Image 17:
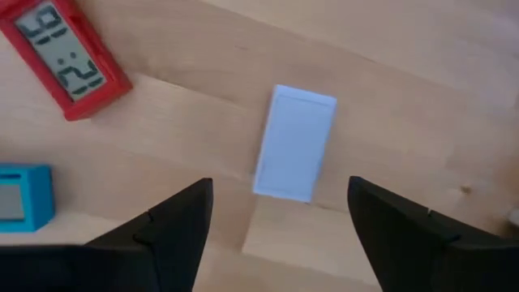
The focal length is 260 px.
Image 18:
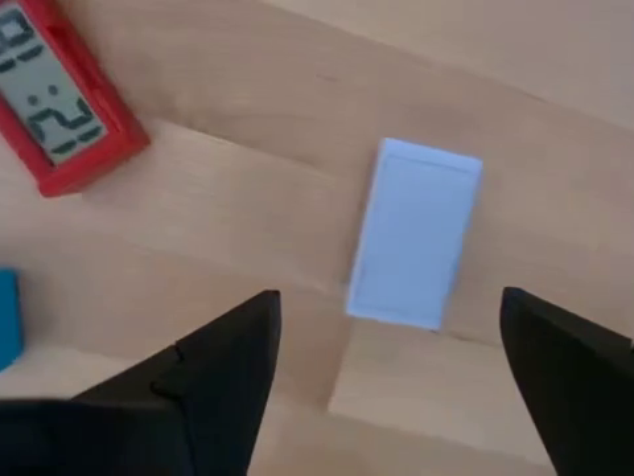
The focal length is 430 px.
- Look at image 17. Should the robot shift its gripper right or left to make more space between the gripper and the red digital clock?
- right
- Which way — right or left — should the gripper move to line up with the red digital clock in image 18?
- left
